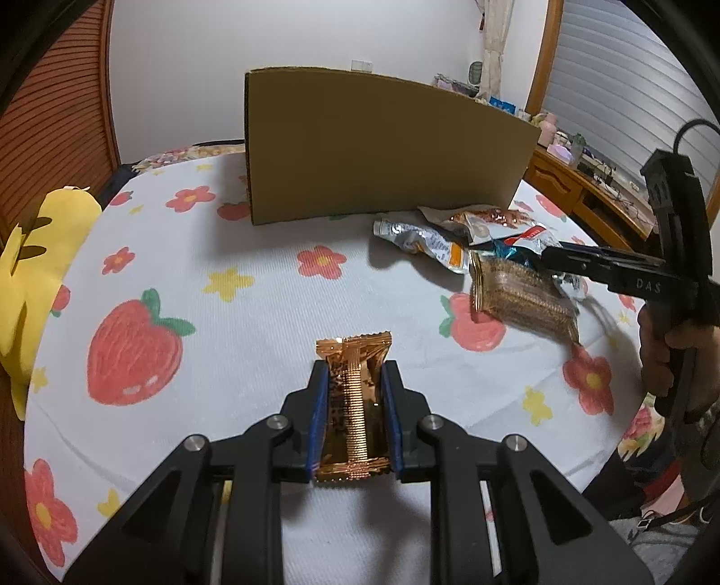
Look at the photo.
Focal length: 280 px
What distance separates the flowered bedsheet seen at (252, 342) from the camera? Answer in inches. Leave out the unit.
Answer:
5.4
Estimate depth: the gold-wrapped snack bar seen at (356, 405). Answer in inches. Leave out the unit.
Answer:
4.3
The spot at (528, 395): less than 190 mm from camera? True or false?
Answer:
True.
